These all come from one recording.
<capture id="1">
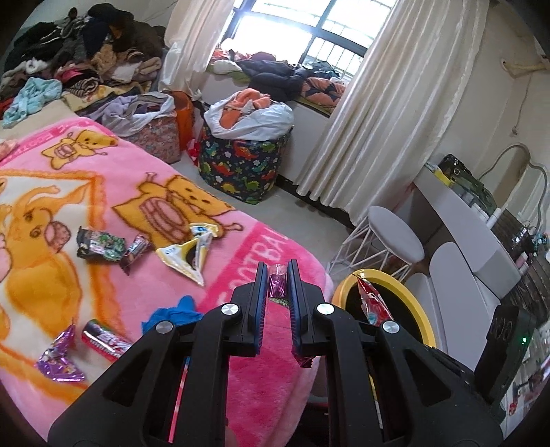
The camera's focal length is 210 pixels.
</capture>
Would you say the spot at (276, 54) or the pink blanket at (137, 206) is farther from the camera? the spot at (276, 54)
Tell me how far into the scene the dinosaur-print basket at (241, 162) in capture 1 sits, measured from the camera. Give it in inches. 43.8 in
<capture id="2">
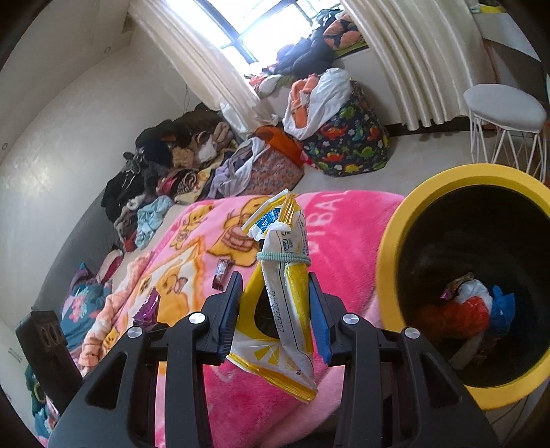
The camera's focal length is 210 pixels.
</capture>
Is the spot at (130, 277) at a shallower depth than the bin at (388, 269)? no
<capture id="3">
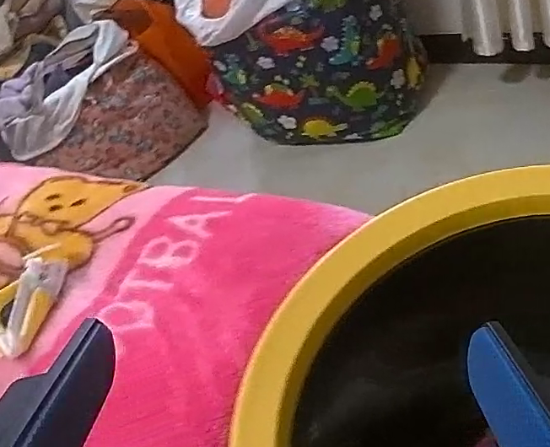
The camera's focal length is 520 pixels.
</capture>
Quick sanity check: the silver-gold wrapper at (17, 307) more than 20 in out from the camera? no
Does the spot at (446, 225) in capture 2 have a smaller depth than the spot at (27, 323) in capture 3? yes
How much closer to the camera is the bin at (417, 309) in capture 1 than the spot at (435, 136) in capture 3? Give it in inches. 33.4 in
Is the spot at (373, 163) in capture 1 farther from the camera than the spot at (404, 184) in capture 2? yes
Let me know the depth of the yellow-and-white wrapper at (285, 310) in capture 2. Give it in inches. 3.7 in
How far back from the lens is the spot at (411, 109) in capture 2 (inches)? 33.6 in
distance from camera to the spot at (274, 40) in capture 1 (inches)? 63.5 in
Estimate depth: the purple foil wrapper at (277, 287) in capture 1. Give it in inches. 4.5 in
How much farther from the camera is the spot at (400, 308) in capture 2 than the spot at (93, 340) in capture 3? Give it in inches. 1.9 in
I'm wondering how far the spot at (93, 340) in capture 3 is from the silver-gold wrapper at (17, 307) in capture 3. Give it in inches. 11.2 in
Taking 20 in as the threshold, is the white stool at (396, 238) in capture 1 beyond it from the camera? yes
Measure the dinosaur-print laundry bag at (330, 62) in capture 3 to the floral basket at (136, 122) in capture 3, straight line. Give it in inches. 23.9 in
